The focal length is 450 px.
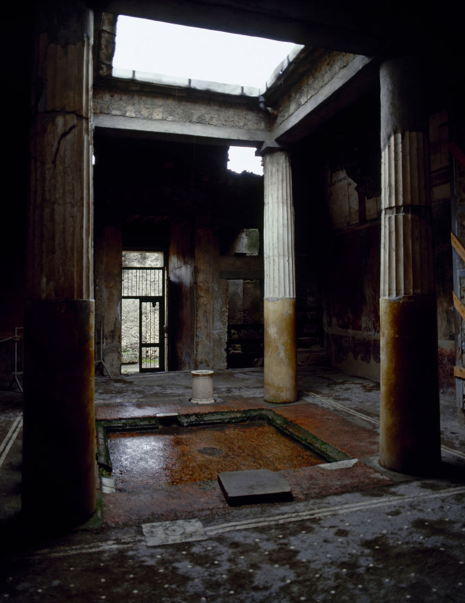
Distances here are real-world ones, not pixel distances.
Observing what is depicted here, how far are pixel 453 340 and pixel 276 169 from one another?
4.10m

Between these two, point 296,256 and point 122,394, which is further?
point 296,256

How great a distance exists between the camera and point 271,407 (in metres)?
6.90

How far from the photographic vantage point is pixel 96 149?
9994mm

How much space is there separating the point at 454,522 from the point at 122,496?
2503mm

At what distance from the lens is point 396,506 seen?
3427 millimetres

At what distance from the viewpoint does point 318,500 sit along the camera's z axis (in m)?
3.57

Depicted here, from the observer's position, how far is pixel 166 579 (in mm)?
2522

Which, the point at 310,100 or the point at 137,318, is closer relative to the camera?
the point at 310,100

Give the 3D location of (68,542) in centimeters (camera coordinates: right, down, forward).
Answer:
(-106, 156, 293)

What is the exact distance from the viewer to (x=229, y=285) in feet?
44.8

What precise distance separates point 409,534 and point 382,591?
720 mm

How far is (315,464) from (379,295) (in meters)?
5.19

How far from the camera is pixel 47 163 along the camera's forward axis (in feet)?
10.6

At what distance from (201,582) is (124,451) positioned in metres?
3.06

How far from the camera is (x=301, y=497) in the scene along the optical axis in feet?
11.9

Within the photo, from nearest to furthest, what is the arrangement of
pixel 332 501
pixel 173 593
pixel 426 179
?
1. pixel 173 593
2. pixel 332 501
3. pixel 426 179

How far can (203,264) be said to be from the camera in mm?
10743

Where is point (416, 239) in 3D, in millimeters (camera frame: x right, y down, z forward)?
(1719, -581, 4144)

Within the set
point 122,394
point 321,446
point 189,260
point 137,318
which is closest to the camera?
point 321,446

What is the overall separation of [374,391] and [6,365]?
7.10 metres

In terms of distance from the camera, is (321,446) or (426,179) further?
(321,446)

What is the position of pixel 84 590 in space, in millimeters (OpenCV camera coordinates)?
(-790, 1545, 2426)
